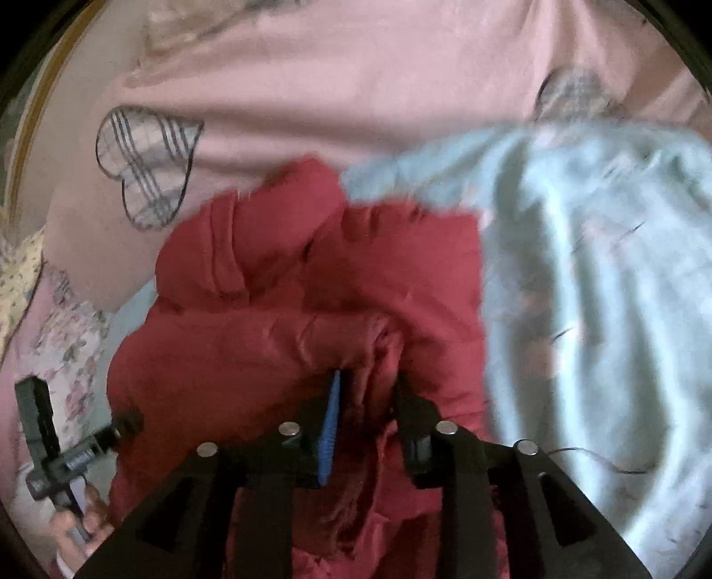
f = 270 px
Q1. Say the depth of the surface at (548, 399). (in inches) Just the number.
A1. 5.0

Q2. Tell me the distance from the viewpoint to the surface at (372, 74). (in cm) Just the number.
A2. 21.5

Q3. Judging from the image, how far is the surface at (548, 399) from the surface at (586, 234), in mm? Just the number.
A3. 147

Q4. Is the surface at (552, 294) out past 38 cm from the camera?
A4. no

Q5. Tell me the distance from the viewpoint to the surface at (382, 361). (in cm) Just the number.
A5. 12.1

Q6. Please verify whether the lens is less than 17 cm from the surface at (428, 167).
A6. no

